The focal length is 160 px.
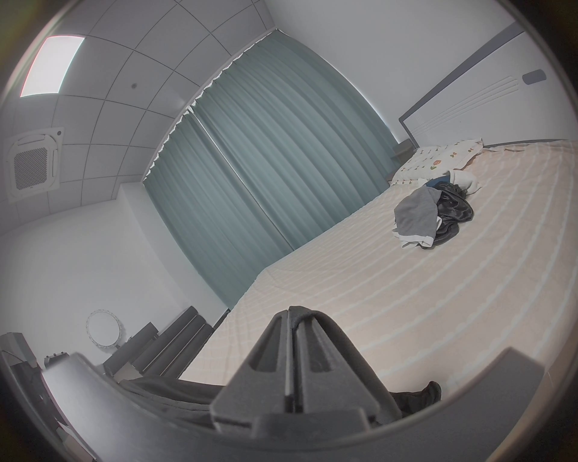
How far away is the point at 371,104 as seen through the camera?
1266mm

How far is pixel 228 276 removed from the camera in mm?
2294

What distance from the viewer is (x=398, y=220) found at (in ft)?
1.698

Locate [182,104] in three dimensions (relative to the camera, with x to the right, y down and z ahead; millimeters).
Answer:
(-1517, -1814, 1563)

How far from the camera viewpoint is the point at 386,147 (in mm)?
1405

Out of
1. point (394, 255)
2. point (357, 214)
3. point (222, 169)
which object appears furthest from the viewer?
point (222, 169)

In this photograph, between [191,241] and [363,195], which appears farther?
[191,241]

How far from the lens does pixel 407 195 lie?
79.3cm

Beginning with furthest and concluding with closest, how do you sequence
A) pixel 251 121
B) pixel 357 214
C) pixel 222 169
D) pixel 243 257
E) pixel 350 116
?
pixel 243 257
pixel 222 169
pixel 251 121
pixel 350 116
pixel 357 214

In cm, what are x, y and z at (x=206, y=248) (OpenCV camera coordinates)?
(-125.2, 27.4, 223.1)

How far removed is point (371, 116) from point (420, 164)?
3.176 ft

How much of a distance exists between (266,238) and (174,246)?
1.674m

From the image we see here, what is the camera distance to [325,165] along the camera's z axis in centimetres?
159.0

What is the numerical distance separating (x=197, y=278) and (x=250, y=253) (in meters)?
1.144

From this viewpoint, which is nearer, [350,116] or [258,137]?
[350,116]

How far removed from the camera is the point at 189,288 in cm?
213.3

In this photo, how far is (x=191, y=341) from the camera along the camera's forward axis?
1.650m

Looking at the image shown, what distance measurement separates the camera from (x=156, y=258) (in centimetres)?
192.2

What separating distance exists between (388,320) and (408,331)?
6.1 centimetres

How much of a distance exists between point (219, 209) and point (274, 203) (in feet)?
2.563

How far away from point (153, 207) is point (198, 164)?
1315 mm

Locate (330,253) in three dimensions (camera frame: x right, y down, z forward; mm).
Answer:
(252, 133, 908)
